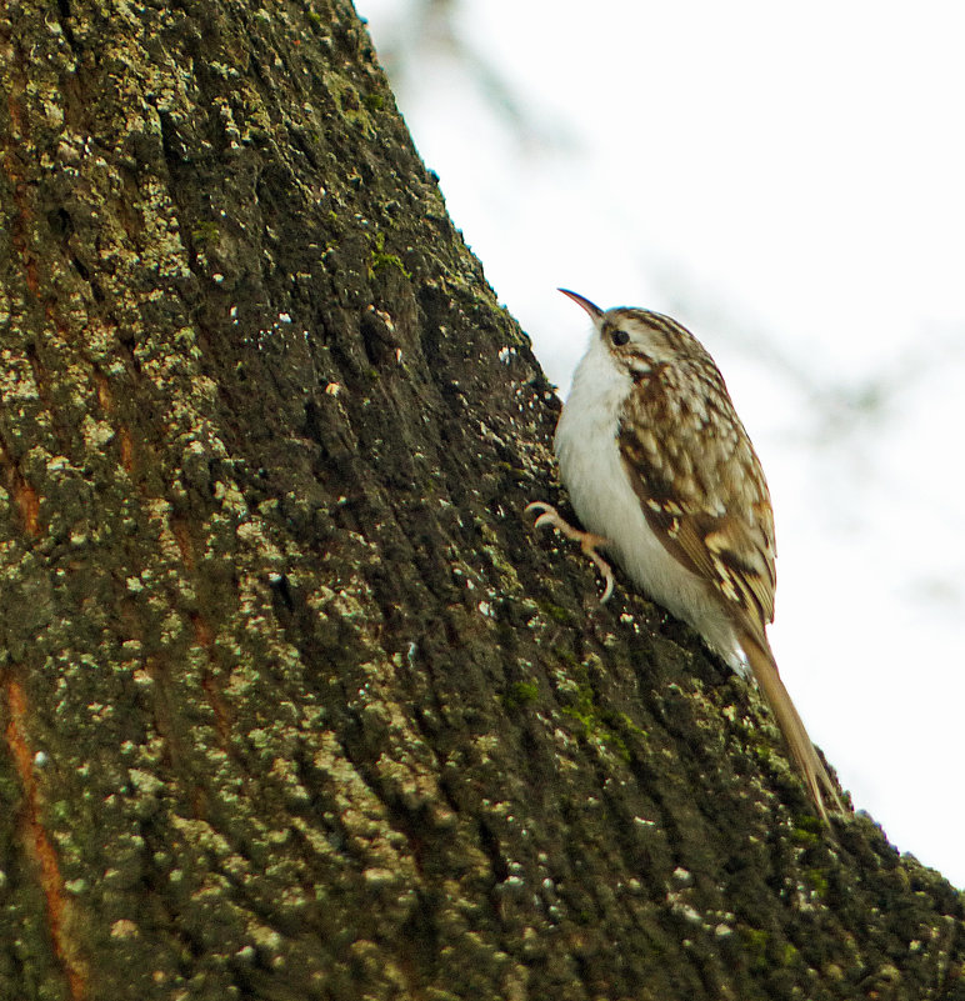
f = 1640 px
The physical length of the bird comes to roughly 122 millimeters.
